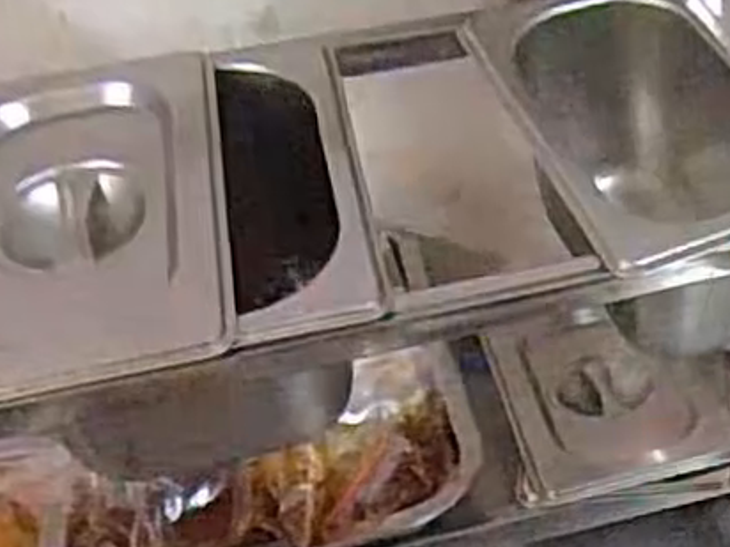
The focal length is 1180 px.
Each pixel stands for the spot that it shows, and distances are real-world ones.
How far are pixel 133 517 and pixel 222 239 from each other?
17.6 cm

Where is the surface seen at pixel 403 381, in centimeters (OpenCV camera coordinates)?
(2.0, 5.4, 59.7)

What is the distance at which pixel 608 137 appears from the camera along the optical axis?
58.2 cm

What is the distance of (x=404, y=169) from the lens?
82.8 cm

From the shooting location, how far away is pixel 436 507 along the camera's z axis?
558 millimetres

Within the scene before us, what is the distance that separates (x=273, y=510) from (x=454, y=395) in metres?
0.107

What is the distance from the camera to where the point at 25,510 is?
0.611 meters

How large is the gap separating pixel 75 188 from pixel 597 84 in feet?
0.782

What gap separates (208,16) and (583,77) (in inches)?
10.02

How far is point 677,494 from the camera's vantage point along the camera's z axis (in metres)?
0.572

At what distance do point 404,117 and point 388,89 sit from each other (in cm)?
2.1

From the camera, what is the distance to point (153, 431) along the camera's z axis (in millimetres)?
617

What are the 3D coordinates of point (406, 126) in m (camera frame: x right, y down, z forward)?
(0.031, -0.097, 0.822)

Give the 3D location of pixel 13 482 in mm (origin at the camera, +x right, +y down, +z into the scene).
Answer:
(-164, 104, 619)

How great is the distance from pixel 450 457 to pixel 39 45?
340 mm

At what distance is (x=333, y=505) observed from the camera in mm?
546

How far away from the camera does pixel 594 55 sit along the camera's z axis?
1.847 feet

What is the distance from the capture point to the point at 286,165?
1.874ft
